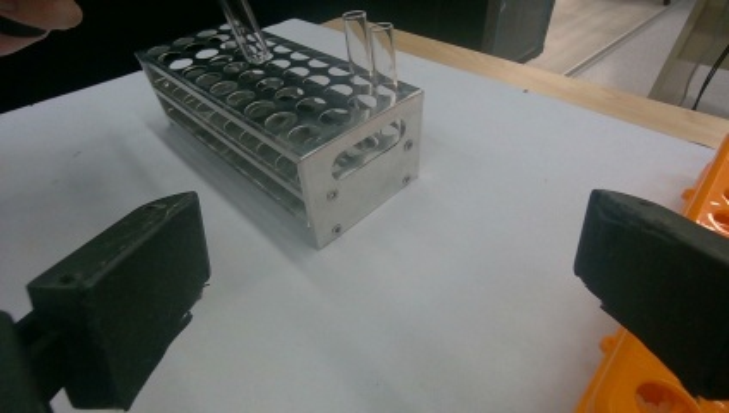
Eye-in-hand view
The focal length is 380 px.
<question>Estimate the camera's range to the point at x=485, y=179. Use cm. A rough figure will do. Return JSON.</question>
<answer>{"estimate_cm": 29}</answer>
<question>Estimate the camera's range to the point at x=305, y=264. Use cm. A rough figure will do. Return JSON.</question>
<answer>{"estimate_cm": 24}</answer>
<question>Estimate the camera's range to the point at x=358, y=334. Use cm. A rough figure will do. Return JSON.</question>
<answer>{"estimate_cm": 20}</answer>
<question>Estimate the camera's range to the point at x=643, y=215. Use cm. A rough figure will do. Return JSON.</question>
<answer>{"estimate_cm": 7}</answer>
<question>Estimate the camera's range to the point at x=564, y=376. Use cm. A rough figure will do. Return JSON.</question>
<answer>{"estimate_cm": 18}</answer>
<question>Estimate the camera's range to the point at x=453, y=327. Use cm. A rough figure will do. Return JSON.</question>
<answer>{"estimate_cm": 20}</answer>
